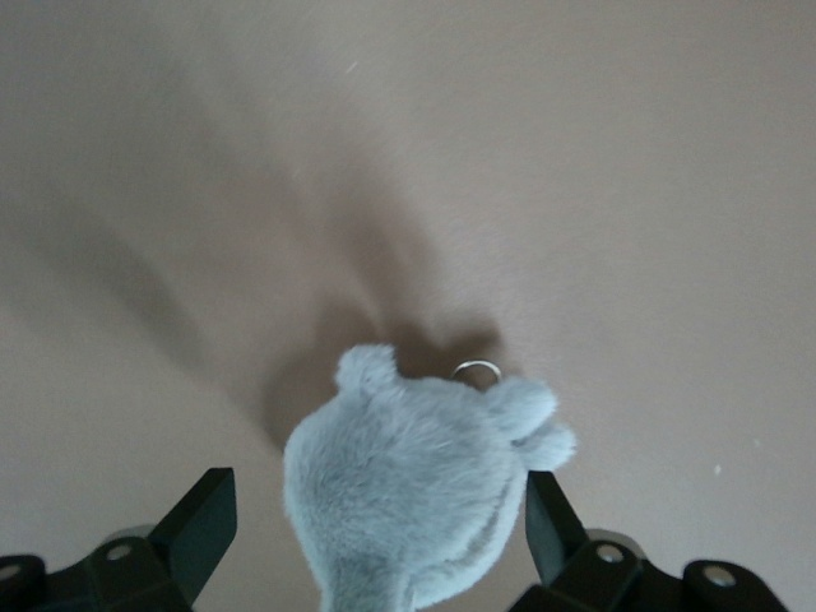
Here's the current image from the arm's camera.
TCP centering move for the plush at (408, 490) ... 0.01 m right, 0.01 m up
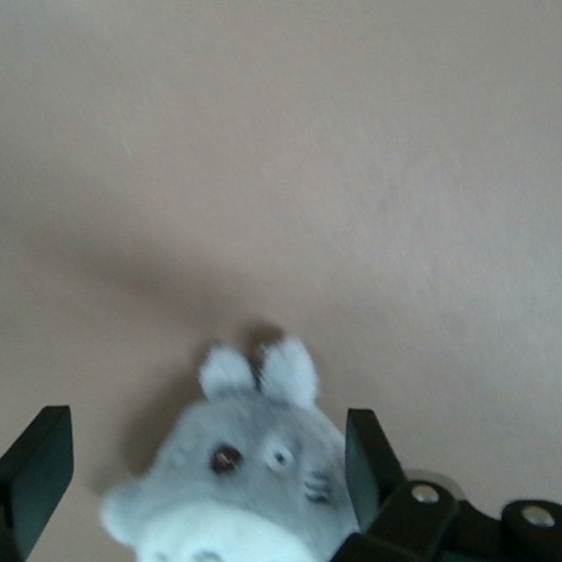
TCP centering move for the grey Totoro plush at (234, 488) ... 0.01 m right, 0.02 m down
